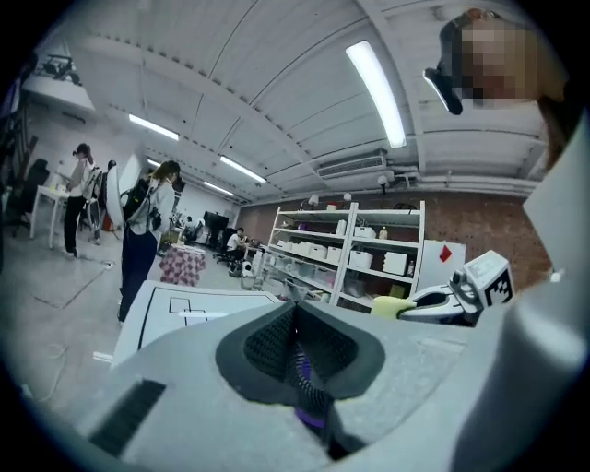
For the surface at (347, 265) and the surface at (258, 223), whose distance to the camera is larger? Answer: The surface at (258, 223), it's more distant.
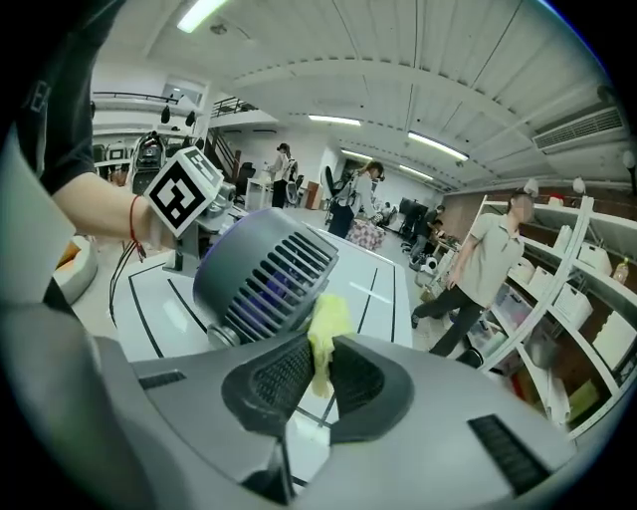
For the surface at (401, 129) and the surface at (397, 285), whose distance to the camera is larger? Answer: The surface at (401, 129), it's more distant.
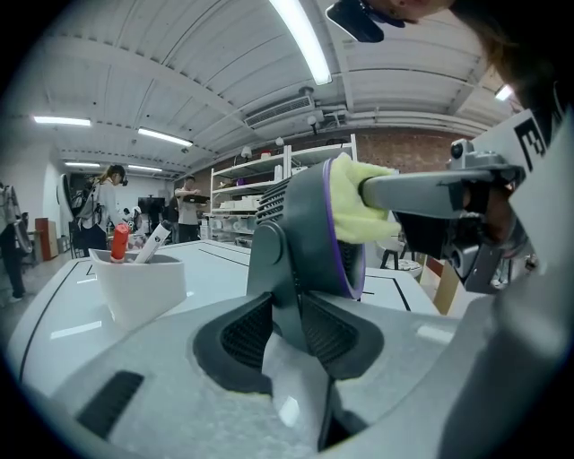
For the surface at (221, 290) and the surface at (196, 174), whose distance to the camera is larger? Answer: The surface at (196, 174), it's more distant.
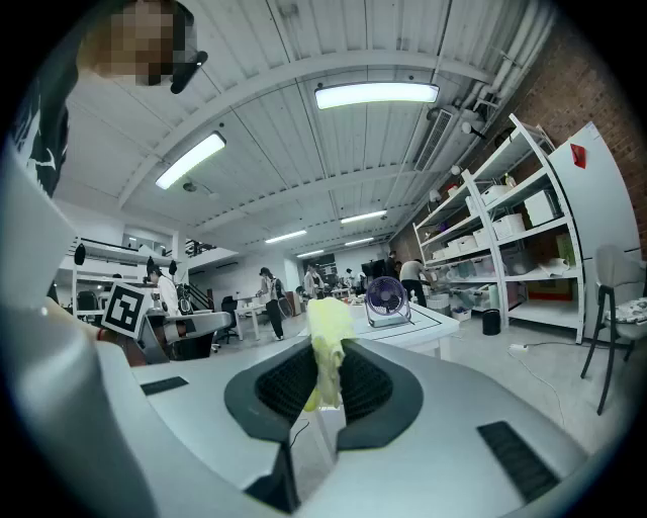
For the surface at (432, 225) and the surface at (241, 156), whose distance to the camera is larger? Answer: The surface at (432, 225), it's more distant.
